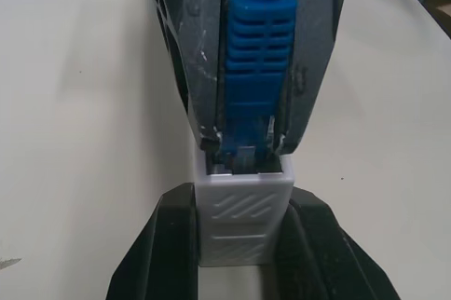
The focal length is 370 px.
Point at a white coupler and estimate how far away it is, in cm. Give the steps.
Pixel: (243, 234)
Edges: (197, 209), (285, 209)
Span in the image = 285 − 197 = 88 px
Physical span ≈ 1.9 cm
Distance from the camera = focal length × physical span ÷ span in the image = 370 × 1.9 ÷ 88 = 8.0 cm
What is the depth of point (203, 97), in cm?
6.7
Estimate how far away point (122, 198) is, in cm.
11.2
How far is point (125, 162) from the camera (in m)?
0.122
